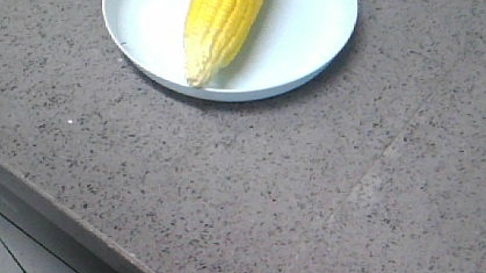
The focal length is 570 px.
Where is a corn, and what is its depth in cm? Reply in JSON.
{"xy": [226, 4], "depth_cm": 37.7}
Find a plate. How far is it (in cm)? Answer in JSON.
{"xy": [312, 21], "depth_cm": 43.2}
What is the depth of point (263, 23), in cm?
42.9
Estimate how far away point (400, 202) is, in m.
0.356
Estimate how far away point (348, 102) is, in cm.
39.7
